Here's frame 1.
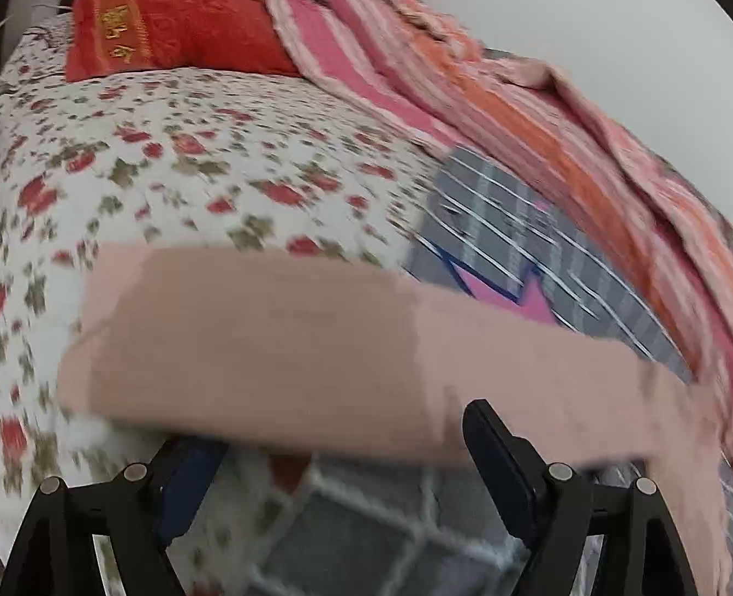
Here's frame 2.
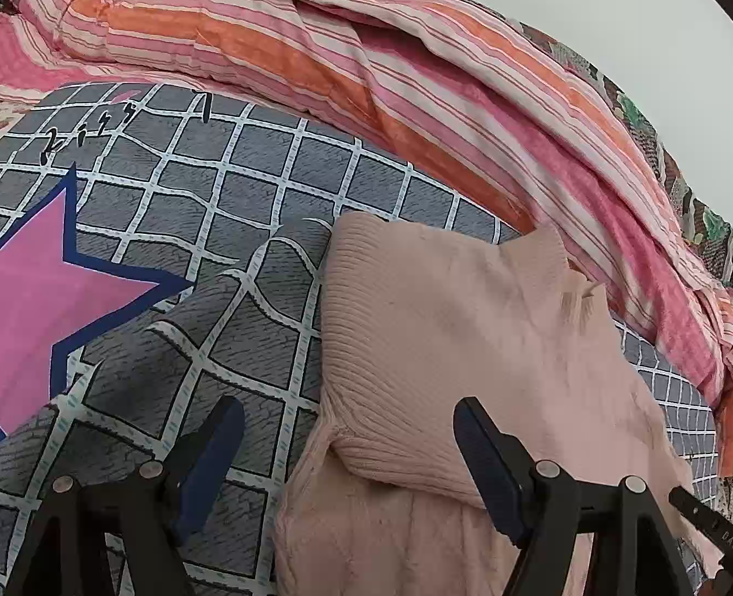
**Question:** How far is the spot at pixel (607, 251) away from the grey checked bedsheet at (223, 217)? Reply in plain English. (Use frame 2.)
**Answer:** Straight line: 35.7 cm.

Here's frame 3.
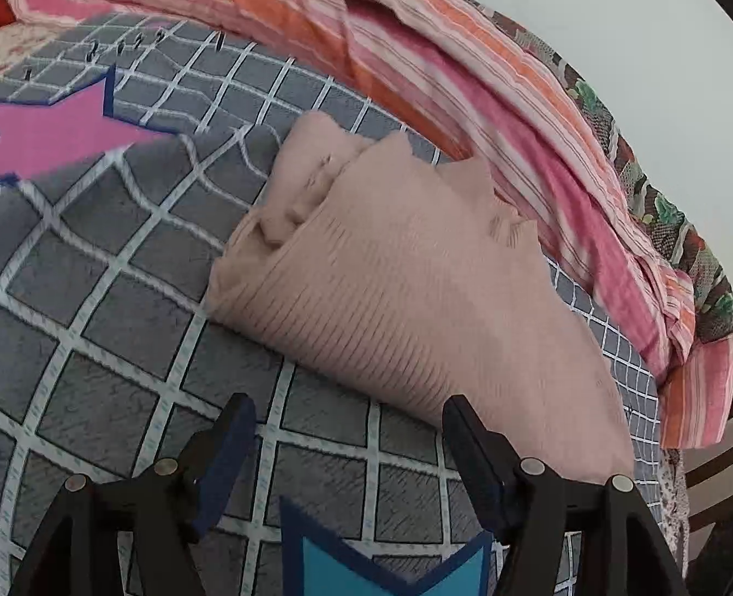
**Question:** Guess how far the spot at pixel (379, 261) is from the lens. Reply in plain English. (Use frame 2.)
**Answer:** Looks like 16.6 cm.

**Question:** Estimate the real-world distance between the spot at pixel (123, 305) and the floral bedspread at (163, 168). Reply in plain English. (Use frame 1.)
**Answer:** It comes to 9.5 cm.

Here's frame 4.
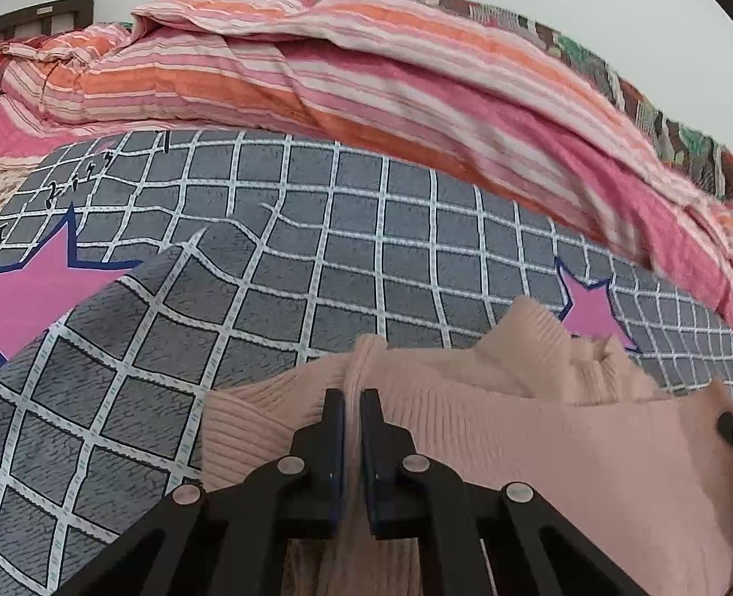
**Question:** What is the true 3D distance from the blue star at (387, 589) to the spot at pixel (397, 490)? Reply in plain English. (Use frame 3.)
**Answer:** My estimate is 4.4 cm.

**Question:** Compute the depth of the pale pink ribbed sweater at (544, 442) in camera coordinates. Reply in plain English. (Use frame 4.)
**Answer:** About 13.8 cm from the camera.

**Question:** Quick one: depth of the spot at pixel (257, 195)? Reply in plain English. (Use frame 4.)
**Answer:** Approximately 25.5 cm.

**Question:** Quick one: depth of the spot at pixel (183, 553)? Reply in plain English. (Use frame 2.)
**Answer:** It's about 7.0 cm away.

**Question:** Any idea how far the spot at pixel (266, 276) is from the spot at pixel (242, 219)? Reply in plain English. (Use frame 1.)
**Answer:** Roughly 4.1 cm in a straight line.

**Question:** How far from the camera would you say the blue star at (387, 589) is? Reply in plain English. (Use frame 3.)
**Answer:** I'd say 9.2 cm.

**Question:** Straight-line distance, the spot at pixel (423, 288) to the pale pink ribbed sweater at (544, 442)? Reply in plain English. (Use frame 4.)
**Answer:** Best guess: 13.3 cm.

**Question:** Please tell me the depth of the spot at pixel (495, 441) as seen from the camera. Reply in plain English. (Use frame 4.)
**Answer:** Its depth is about 13.5 cm.

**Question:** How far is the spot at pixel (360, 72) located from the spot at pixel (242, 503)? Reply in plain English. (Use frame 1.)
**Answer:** Roughly 54.0 cm.

